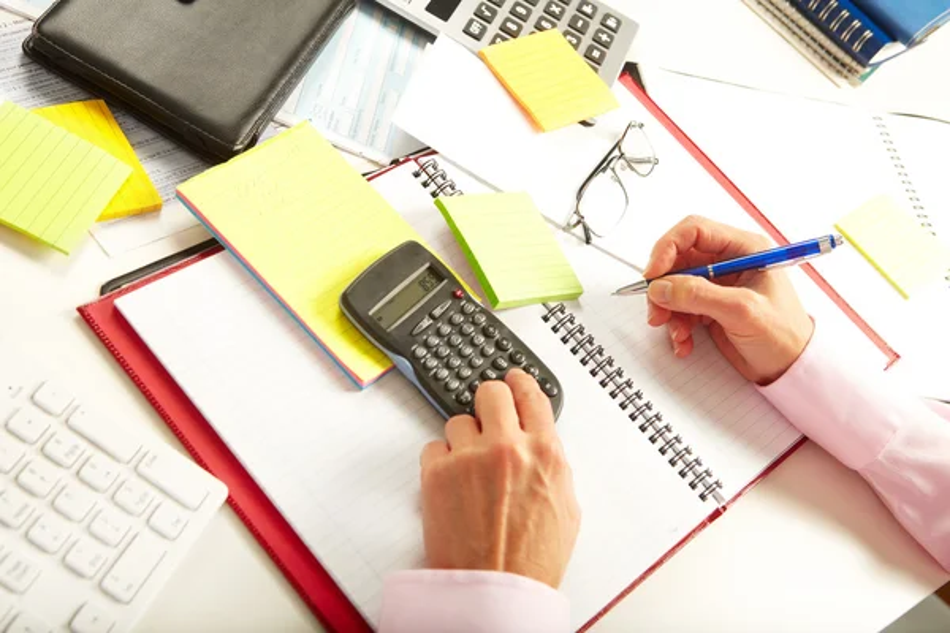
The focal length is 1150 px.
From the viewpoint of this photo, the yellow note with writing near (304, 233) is 652 mm away.
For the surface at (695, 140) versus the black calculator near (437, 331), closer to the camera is the black calculator near (437, 331).
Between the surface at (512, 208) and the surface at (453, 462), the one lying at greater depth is the surface at (512, 208).
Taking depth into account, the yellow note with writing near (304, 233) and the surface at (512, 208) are 132 mm apart.
